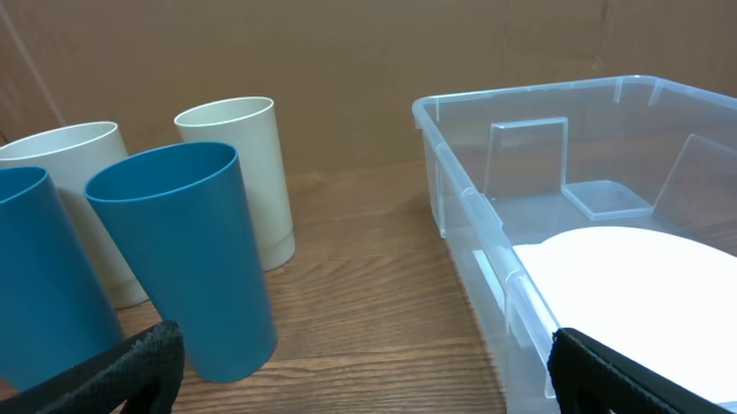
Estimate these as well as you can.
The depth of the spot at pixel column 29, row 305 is 23cm.
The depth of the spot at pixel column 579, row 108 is 43cm.
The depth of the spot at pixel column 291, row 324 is 33cm.
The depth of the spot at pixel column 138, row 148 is 58cm.
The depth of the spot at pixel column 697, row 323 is 27cm.
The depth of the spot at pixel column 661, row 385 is 6cm.
